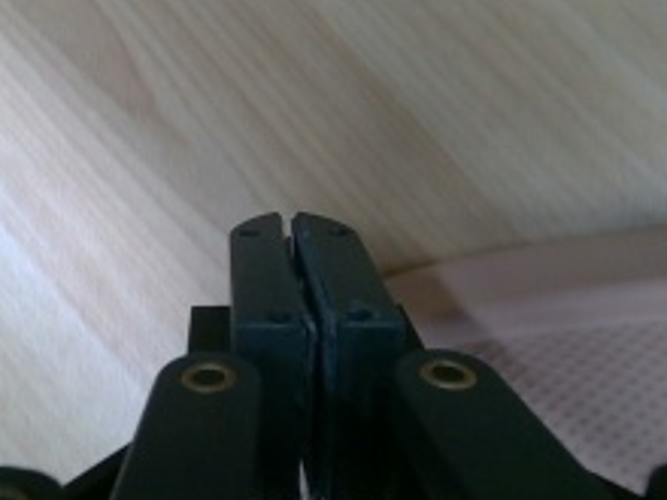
(1) Range to point x=429, y=286?
(a) 5.2 in
(b) 2.5 in
Solution: (a) 5.2 in
(2) Work out how far point x=392, y=319 is from point x=589, y=234.
(a) 1.7 in
(b) 2.8 in
Solution: (b) 2.8 in
(3) Point x=122, y=162 to point x=429, y=286, how far?
(a) 2.6 in
(b) 5.2 in
Solution: (a) 2.6 in
